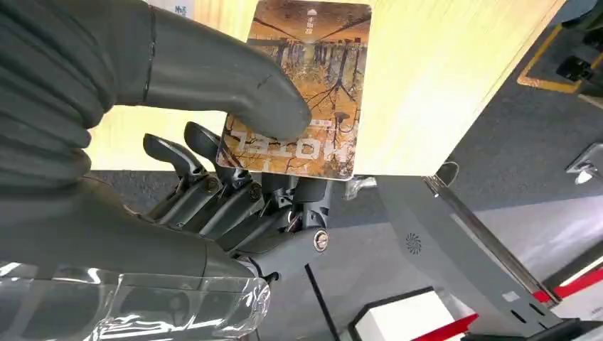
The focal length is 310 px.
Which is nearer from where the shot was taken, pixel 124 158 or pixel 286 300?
pixel 124 158

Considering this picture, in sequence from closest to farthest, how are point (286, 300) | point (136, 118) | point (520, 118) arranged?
point (136, 118)
point (520, 118)
point (286, 300)

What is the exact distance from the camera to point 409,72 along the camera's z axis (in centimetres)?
37.2

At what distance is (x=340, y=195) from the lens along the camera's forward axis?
5.887 feet

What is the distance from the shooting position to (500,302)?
40.34 inches

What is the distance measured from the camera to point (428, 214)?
4.348 feet

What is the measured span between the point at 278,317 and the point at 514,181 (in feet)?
7.570

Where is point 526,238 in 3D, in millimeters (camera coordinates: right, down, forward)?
(2780, 805, 3764)

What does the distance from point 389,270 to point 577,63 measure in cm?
204.2

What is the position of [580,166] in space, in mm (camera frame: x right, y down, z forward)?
(2484, -61, 2711)

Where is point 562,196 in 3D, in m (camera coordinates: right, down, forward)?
(2.730, 0.242, 3.190)

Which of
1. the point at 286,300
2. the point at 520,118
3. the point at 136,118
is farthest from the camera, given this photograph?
the point at 286,300

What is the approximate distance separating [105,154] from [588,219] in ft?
18.986

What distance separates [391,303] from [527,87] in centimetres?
253.2

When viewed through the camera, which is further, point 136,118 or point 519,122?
point 519,122

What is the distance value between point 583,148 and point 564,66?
4.760 feet

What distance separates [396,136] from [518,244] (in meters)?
4.301

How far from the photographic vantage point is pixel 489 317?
1028mm

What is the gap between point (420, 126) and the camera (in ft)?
1.462

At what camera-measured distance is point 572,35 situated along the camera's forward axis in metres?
1.542

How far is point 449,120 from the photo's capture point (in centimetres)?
45.9

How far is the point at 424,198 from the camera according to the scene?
138.9 centimetres

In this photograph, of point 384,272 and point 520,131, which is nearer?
point 520,131
